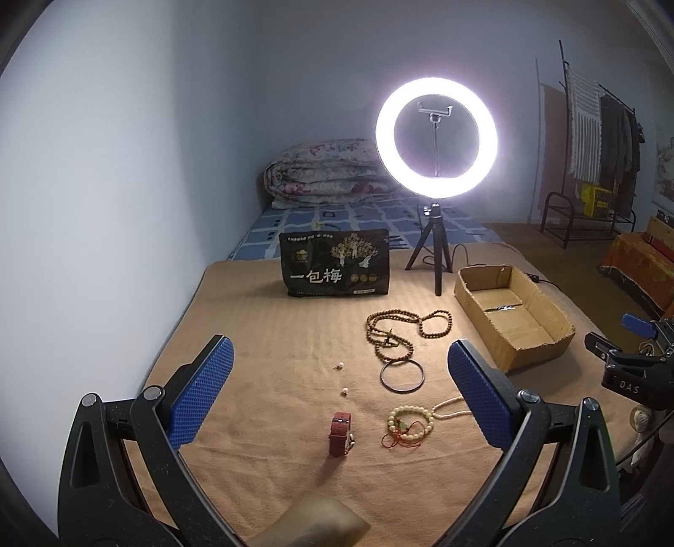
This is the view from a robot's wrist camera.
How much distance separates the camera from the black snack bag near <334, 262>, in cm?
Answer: Somewhere near 55.9 centimeters.
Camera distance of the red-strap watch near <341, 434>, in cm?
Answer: 25.2 centimeters, roughly.
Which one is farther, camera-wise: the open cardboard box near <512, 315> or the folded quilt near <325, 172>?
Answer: The folded quilt, it's more distant.
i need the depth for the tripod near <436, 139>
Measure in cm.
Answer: Roughly 46.4 centimeters from the viewpoint.
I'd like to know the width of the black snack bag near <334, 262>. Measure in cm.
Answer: About 14.5 centimeters.
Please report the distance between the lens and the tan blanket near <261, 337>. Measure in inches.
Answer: 18.5 inches.
